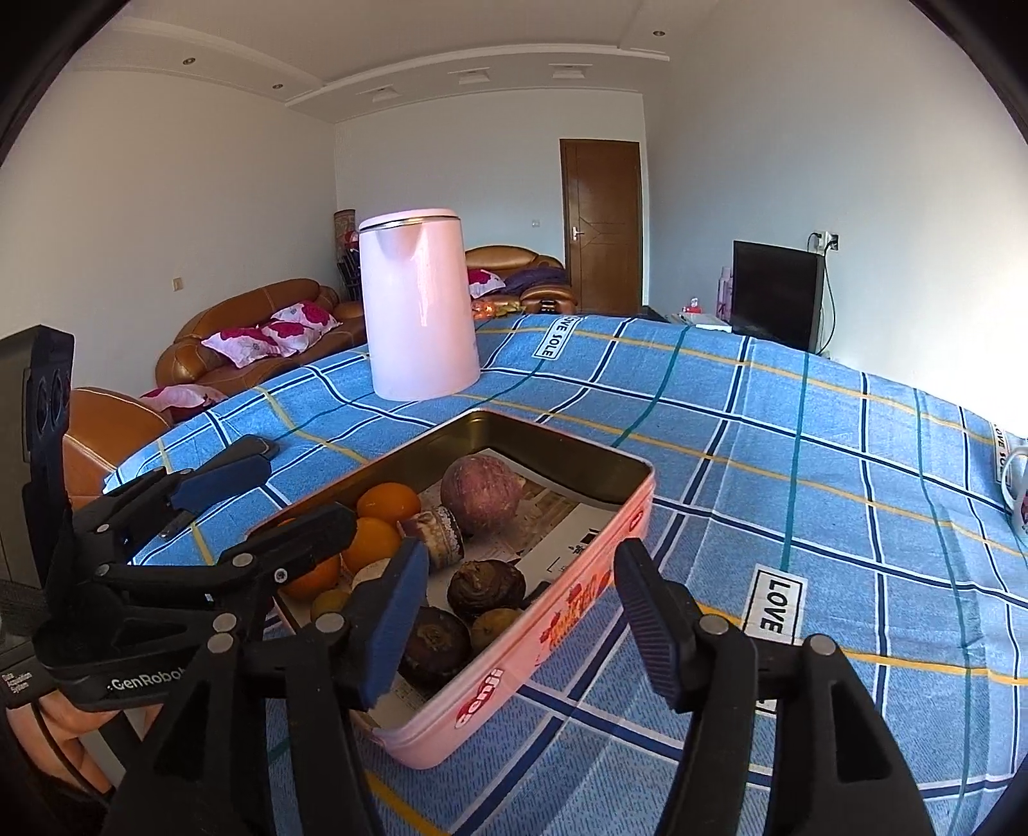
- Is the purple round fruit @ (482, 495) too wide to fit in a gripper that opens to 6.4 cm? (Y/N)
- N
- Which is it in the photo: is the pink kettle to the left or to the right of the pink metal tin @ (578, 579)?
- left
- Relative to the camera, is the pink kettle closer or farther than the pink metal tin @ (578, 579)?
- farther
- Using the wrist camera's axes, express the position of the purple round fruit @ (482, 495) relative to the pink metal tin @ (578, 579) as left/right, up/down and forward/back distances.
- 4.6 cm to the left, 3.0 cm up, 5.3 cm forward
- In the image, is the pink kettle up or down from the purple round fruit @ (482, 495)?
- up
